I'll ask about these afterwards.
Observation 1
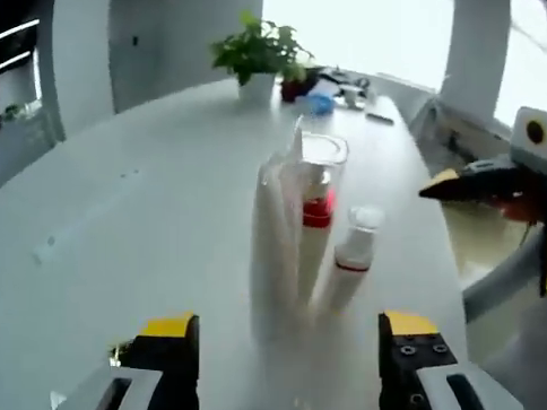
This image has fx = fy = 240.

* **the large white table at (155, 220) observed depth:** 0.32 m
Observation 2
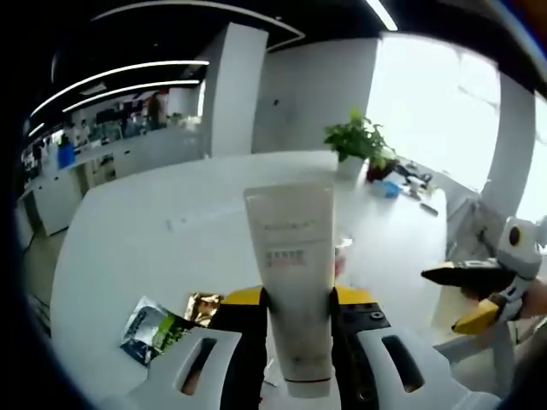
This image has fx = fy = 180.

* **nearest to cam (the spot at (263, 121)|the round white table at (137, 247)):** the round white table at (137, 247)
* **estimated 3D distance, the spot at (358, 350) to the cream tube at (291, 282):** 0.05 m
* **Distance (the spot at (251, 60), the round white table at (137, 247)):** 2.79 m
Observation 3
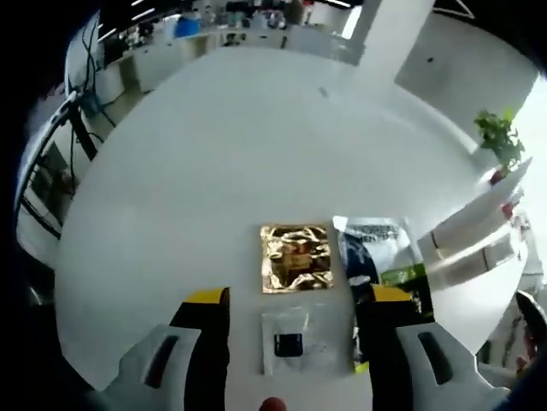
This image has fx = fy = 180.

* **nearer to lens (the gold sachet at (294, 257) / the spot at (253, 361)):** the spot at (253, 361)
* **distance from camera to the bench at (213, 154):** 0.20 m
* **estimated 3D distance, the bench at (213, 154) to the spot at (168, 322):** 0.19 m
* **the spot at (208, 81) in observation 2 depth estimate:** 1.97 m
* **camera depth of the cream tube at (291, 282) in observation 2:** 0.09 m
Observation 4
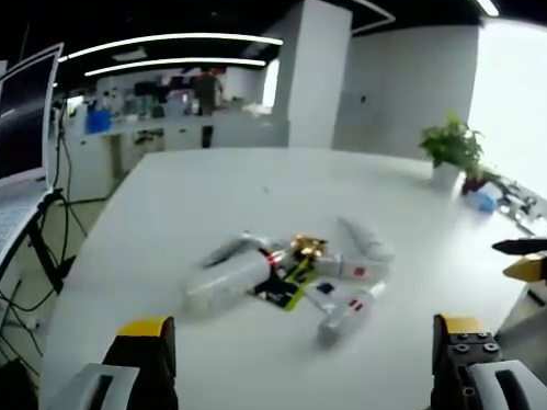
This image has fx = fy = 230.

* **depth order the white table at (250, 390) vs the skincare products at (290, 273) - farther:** the skincare products
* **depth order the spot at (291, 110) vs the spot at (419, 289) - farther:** the spot at (291, 110)
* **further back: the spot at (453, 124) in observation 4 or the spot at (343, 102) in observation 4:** the spot at (343, 102) in observation 4
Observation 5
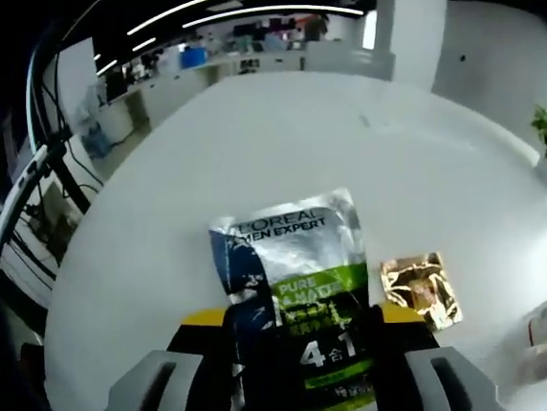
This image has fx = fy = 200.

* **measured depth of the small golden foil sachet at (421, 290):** 0.11 m
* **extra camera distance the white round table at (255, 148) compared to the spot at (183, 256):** 0.10 m
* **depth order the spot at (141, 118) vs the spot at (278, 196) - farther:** the spot at (141, 118)
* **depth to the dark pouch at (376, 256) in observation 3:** 0.17 m
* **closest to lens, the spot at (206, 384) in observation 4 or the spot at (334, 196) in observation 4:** the spot at (206, 384) in observation 4
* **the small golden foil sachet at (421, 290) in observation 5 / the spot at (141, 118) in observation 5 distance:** 3.56 m
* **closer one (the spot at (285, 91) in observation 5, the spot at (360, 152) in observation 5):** the spot at (360, 152) in observation 5
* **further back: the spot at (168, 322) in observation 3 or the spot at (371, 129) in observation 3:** the spot at (371, 129) in observation 3
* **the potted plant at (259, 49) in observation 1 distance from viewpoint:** 0.71 m
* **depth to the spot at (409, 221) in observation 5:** 0.16 m
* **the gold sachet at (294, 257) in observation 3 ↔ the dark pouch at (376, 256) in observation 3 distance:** 0.08 m
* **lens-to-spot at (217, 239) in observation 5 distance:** 0.15 m
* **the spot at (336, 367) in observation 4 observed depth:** 0.20 m
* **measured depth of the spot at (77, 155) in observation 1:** 0.51 m
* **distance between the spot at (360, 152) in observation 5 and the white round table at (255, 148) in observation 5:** 0.14 m
